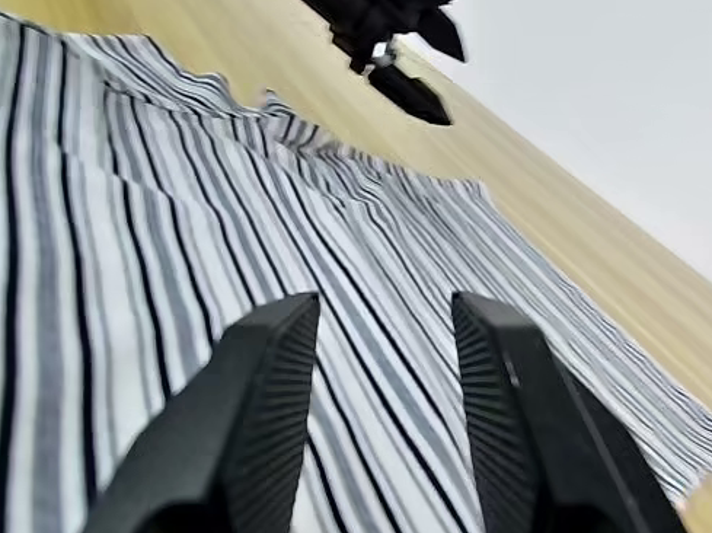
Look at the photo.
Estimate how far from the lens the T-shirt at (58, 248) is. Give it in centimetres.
Maybe 17.5 cm.

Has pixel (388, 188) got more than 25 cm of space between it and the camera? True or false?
true

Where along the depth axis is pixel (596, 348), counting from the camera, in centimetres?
The camera is 34.1 cm from pixel (596, 348).

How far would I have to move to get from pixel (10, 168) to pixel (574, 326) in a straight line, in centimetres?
Somewhere around 37.1 cm.

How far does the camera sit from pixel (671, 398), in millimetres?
About 332 mm from the camera.

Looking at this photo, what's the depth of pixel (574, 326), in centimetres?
About 35.1 cm.

